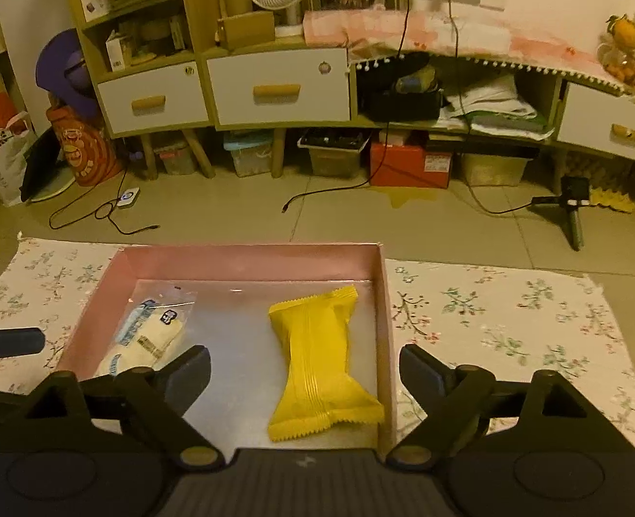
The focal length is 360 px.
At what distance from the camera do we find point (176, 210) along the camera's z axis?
102.0 centimetres

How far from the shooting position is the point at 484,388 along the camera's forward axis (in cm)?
7.9

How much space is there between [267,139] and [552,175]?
3.008ft

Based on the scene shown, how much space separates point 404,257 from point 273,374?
61.4cm

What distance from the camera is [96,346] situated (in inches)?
10.83

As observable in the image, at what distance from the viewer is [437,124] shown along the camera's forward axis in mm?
850

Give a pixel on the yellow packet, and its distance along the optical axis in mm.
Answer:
[320, 364], 222 mm

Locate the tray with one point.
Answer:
(385, 315)

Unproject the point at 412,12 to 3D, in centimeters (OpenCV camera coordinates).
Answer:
(25.8, -65.1, 77.4)

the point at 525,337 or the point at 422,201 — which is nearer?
the point at 525,337

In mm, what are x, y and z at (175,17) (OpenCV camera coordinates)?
(-416, -726, 846)

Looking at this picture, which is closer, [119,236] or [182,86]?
[182,86]

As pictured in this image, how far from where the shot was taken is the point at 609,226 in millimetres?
842

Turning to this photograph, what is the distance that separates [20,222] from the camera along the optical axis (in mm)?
1107

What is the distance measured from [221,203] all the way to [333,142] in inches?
14.38

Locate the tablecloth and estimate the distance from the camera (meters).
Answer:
(501, 320), 0.290 meters

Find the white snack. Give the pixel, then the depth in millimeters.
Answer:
[148, 335], 274 millimeters

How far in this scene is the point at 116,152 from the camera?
1187mm

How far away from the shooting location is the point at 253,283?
1.113 ft

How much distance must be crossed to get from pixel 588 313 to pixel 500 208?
0.706 metres

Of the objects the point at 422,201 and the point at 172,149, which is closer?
the point at 422,201
